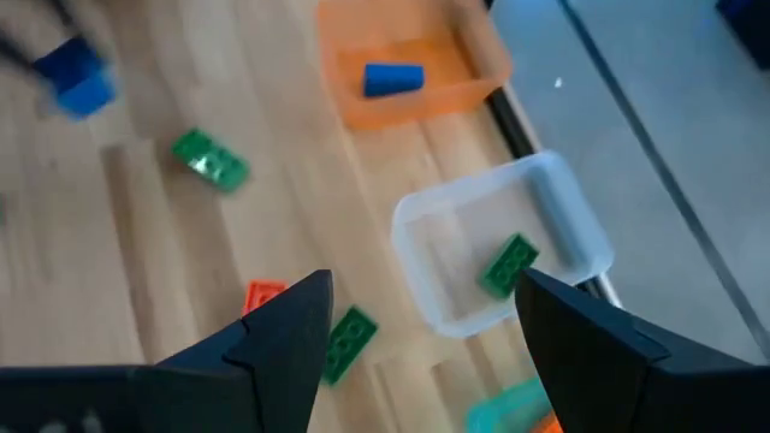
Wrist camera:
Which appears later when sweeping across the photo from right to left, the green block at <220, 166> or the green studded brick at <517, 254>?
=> the green block
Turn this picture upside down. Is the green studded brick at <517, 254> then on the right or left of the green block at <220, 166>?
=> left
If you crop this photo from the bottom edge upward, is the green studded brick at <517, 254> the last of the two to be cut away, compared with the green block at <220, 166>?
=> no
